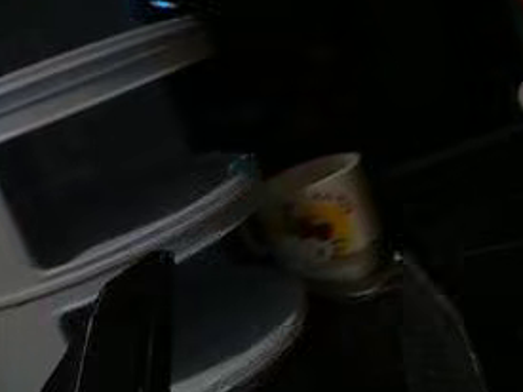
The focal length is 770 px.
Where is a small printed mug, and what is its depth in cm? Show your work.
Location: (316, 215)
Opposite edges: (267, 240), (373, 208)
Span in the image = sqrt((373 - 267)^2 + (240 - 208)^2) = 111 px
True span ≈ 8.0 cm
Distance = focal length * true span / span in the image = 770 * 8.0 / 111 = 55.5 cm
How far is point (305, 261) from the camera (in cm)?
55.8
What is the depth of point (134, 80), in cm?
42.7
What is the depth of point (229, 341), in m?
0.495
